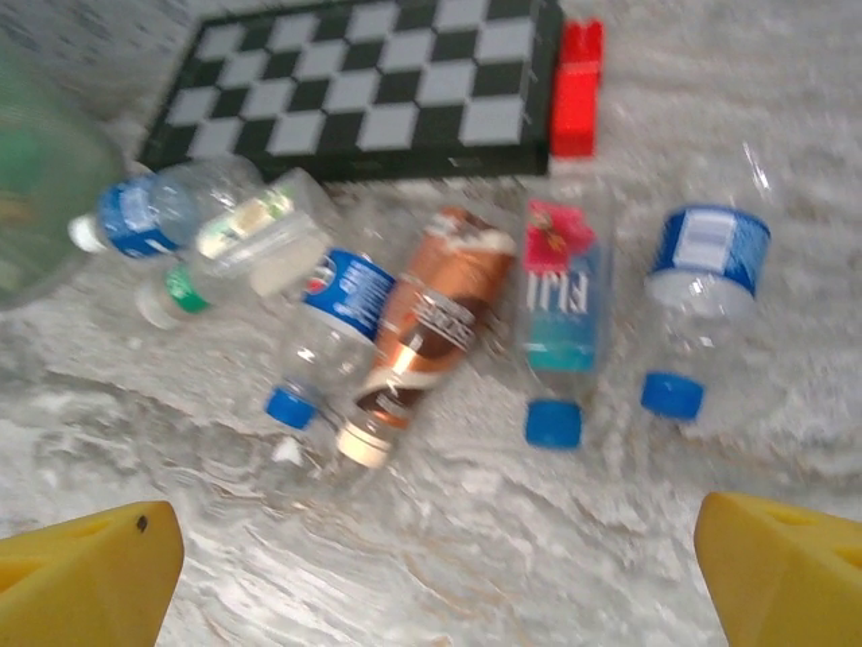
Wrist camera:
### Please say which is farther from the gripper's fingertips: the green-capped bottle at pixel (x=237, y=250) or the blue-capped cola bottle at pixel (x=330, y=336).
the green-capped bottle

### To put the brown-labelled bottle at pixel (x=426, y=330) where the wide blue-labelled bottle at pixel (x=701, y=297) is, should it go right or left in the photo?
right

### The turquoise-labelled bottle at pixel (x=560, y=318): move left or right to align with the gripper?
left

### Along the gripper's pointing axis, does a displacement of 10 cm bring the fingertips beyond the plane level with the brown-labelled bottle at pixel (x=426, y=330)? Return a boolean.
false

